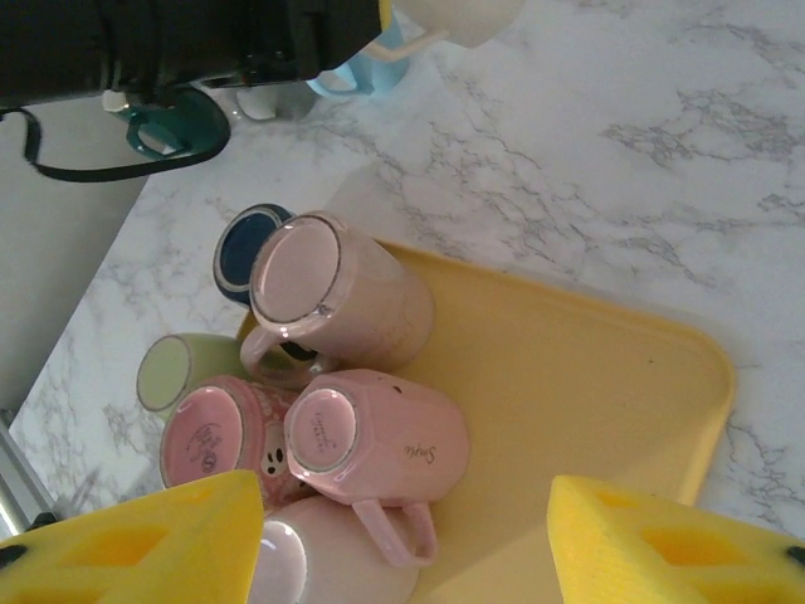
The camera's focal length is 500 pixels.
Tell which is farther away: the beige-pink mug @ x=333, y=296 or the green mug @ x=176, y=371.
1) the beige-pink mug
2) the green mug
2)
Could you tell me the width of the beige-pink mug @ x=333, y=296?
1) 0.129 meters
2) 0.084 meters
1)
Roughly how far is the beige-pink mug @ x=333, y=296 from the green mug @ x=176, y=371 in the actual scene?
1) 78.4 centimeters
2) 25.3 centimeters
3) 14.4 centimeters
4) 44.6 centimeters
3)
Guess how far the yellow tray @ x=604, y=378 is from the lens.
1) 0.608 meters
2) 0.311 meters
2)
